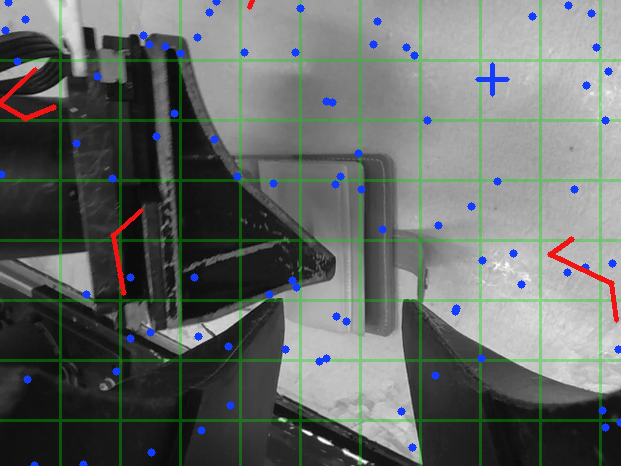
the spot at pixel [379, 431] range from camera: 10.5 in
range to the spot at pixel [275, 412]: 12.1 in
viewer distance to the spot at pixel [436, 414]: 3.6 in
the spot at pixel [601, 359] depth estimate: 7.6 in
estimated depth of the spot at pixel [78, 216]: 5.7 in
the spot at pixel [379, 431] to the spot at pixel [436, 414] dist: 7.8 in
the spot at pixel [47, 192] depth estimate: 5.5 in
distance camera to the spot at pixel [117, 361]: 14.4 in
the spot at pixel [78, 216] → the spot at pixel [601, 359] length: 9.2 in
